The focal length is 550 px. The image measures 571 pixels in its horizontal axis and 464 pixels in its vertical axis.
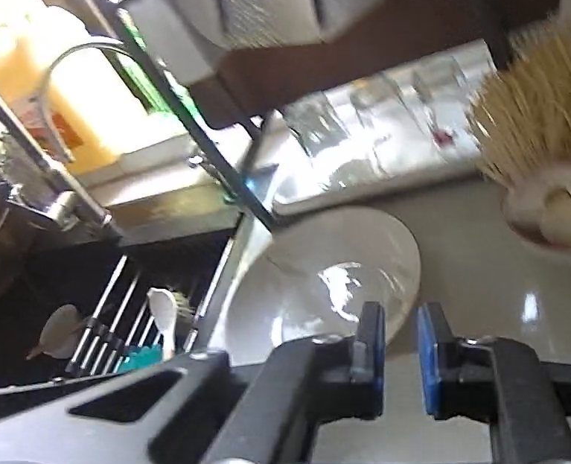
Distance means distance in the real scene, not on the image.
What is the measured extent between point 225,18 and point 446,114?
0.761 ft

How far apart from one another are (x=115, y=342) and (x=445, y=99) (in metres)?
0.543

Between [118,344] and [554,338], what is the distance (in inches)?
23.10

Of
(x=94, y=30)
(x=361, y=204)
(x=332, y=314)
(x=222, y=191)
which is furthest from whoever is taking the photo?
(x=94, y=30)

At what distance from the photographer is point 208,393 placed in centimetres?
8.5

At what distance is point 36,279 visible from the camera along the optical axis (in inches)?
41.45

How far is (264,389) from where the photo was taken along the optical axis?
0.267ft

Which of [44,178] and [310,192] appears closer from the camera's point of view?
[310,192]

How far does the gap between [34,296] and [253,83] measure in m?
0.774

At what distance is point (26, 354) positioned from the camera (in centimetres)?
103.1

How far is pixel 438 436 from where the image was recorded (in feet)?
1.110

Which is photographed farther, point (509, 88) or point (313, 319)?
point (313, 319)

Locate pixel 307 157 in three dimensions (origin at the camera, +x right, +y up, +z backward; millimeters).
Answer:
(24, 83, -609)

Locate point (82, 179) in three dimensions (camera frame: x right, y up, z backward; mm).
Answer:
(-367, 86, -934)

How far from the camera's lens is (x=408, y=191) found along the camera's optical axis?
0.526 meters

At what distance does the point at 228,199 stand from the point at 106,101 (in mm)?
326

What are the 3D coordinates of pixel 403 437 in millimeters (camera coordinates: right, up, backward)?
(76, -142, -352)

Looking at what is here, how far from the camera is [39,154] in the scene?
766 millimetres

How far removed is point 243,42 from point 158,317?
1.297 feet

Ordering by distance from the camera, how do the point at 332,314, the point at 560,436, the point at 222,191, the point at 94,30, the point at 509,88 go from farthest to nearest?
the point at 94,30, the point at 222,191, the point at 332,314, the point at 509,88, the point at 560,436

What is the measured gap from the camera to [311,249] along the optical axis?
1.721ft

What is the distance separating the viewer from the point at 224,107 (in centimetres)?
60.5

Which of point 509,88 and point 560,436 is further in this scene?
point 509,88
